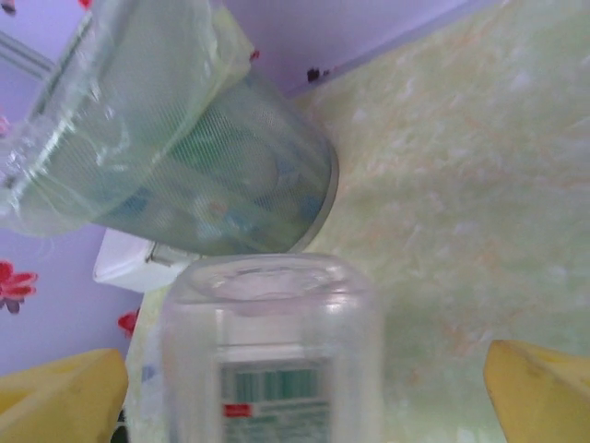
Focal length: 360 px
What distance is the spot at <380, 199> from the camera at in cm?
39.4
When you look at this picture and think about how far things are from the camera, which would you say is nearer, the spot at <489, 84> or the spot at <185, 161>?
spot at <185, 161>
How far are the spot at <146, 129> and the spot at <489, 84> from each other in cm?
32.3
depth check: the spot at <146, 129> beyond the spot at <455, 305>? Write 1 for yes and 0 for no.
0
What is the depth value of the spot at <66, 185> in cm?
26.5
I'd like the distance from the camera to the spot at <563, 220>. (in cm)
27.1
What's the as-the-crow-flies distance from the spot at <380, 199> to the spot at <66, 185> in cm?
29.2
